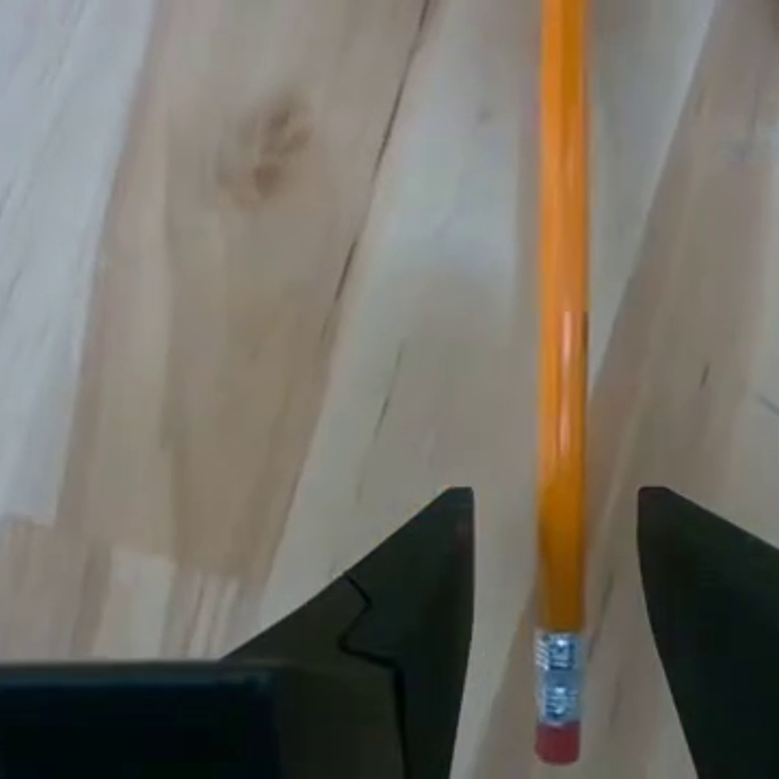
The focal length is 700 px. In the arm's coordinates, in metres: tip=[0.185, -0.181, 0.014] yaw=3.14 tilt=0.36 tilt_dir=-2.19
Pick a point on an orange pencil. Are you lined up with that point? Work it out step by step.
Orange pencil: pixel (565, 325)
Spot straight below the gripper: (554, 514)
Gap right in the image ≈ 0.003 m
Gap up in the image ≈ 0.030 m
Image right, in the arm's axes = (cos(yaw), sin(yaw)) = (cos(3.14), sin(3.14)) = (-1.000, 0.002)
Image up, in the arm's axes = (-sin(yaw), cos(yaw)) = (-0.002, -1.000)
Move = gap right × image right + gap up × image up = 0.003 × (-1.000, 0.002) + 0.030 × (-0.002, -1.000) = (-0.003, -0.030) m
Target = tip + move = (0.185, -0.181) + (-0.003, -0.030) = (0.182, -0.211) m
Distance to move = √((-0.003)² + (-0.030)²) = 0.030 m
Lined up (within 0.02 m)? 0.030 ≥ 0.02, so no
